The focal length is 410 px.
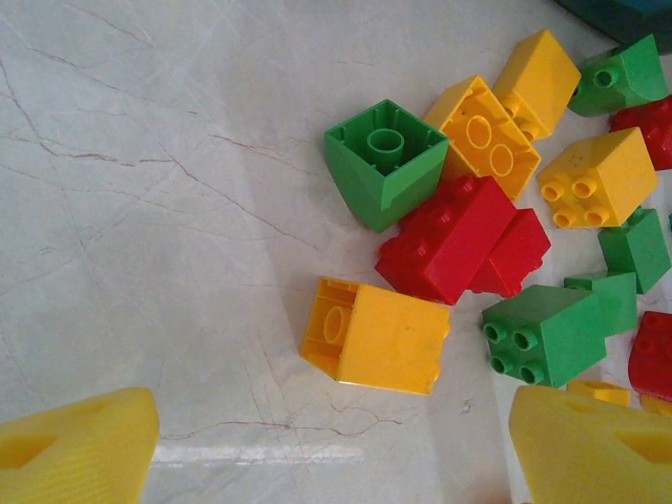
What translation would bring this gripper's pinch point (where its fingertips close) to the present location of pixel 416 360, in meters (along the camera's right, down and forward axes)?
(0.028, 0.001, 0.046)

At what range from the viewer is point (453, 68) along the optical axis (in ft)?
0.600

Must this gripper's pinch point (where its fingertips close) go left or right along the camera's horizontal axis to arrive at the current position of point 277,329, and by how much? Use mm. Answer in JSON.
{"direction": "left", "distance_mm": 20}

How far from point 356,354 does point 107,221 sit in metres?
0.087

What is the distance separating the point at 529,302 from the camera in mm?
188

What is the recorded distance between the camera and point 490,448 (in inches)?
7.83

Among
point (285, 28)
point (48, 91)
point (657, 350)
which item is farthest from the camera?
point (657, 350)

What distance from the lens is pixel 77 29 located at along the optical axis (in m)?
0.122

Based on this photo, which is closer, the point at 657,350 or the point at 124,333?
the point at 124,333

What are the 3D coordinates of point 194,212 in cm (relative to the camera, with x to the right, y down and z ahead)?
(-4.5, -1.4, 13.7)

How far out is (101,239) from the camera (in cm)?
12.6

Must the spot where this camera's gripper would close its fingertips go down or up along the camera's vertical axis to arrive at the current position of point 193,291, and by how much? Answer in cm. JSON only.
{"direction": "up", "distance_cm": 2.2}

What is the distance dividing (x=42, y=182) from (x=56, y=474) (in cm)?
9.0

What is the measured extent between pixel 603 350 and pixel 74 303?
0.211 meters

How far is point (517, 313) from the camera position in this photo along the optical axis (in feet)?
0.593

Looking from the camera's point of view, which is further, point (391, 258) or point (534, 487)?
point (391, 258)

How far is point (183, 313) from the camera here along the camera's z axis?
137 mm

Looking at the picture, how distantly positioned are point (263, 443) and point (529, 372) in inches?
4.56

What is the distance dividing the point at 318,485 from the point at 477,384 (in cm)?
8.6

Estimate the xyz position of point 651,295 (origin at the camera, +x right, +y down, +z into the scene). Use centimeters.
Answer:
(20.2, 2.6, 25.6)

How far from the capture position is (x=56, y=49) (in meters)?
0.119

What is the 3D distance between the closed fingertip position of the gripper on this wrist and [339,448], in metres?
0.082

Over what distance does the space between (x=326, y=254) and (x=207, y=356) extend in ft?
0.184

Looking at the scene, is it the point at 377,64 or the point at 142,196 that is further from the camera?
the point at 377,64

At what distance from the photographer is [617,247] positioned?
0.738 ft

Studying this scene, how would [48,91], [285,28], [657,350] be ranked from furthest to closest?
[657,350], [285,28], [48,91]

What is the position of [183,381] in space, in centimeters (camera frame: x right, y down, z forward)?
(-4.9, 4.3, 13.7)
